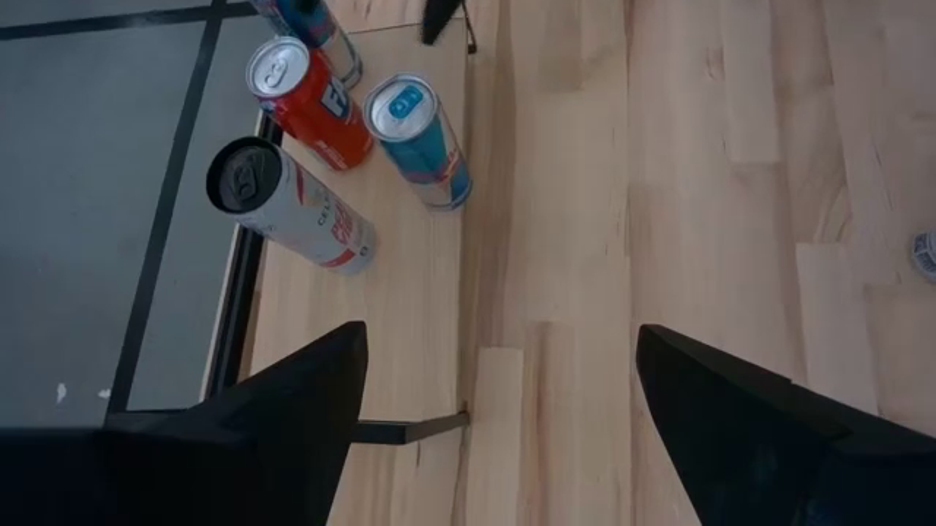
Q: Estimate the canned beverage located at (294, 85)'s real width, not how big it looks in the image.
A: ~59 millimeters
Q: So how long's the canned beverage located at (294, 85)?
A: ~126 millimeters
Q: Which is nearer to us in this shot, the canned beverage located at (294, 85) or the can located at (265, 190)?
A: The can
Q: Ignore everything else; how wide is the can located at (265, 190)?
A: ~52 millimeters
